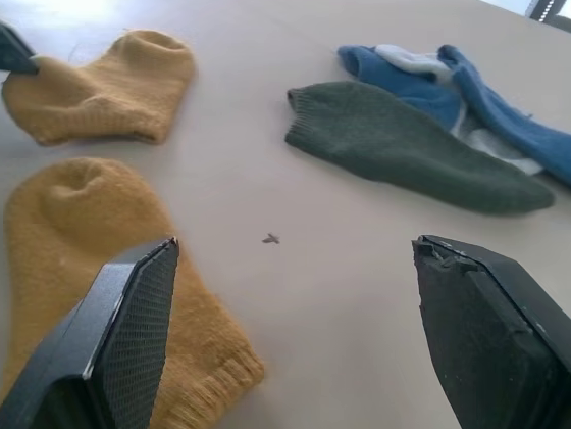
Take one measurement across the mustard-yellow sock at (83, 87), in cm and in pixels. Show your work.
Actual size ≈ 12.1 cm
Edge pixels: (2, 88), (187, 86)
Size in the image = sqrt((187 - 2)^2 + (88 - 86)^2) = 185 px
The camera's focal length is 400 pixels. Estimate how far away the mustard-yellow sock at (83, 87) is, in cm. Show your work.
Depth = focal length * actual size / size in the image = 400 * 12.1 / 185 = 26.2 cm
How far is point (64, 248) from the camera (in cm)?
17.4
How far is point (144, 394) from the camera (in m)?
0.074
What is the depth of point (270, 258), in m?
0.197
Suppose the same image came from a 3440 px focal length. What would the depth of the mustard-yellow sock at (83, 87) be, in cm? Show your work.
Depth = focal length * actual size / size in the image = 3440 * 12.1 / 185 = 225.0 cm
